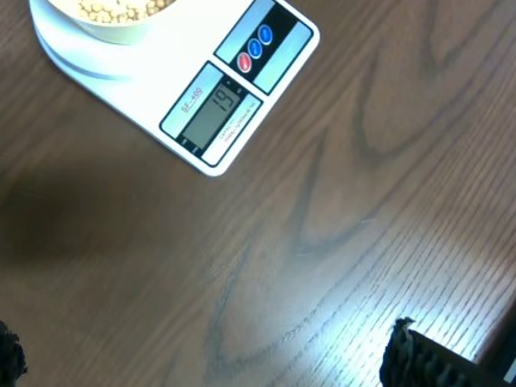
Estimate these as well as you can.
Prompt: I need to line up with the scale at (196, 82). How far sideways (cm)? Reply in plain English.
Response: Roughly 0.6 cm left.

Prompt: Find the depth of the scale at (196, 82). [cm] Reply in plain English.
Response: Its depth is about 30.4 cm.

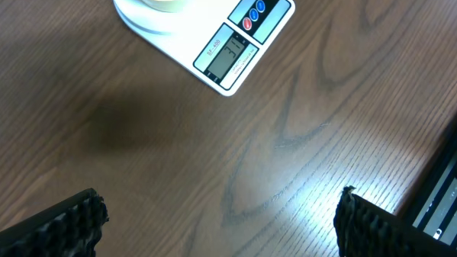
Prompt: I need to line up with the scale at (217, 36). How far sideways (cm)? Reply in plain English.
Response: Roughly 0.6 cm left.

Prompt: Find the depth of the scale at (217, 36). [cm] Reply in plain English.
Response: Its depth is about 30.6 cm.

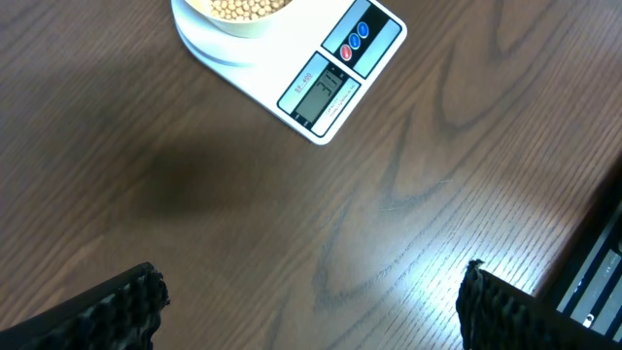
Prompt: I need to line up with the scale at (305, 69). How far sideways (cm)? Reply in plain English.
Response: Roughly 0.8 cm left.

Prompt: Find the depth of the scale at (305, 69). [cm] Reply in plain English.
Response: Its depth is about 30.5 cm.

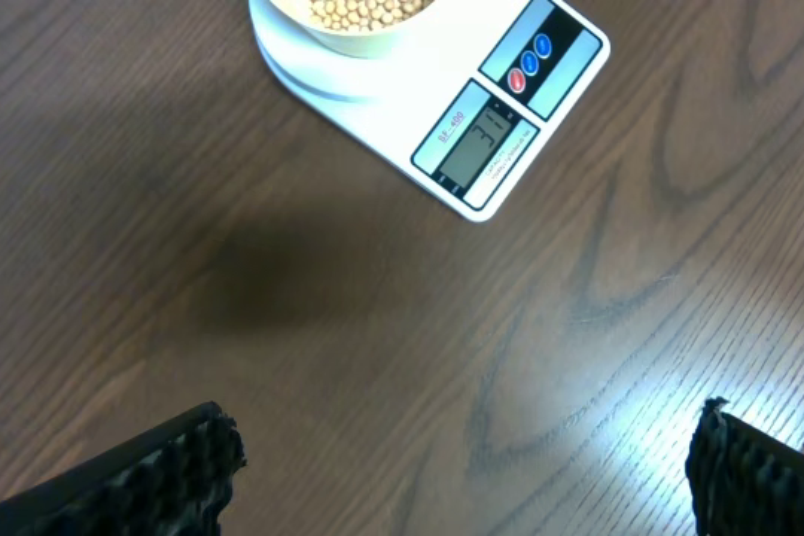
Prompt: I need to line up with the scale at (454, 106). How far sideways (cm)? Reply in plain English.
Response: Roughly 0.8 cm left.

Prompt: Find the depth of the scale at (454, 106). [cm] Reply in plain English.
Response: Its depth is about 30.5 cm.

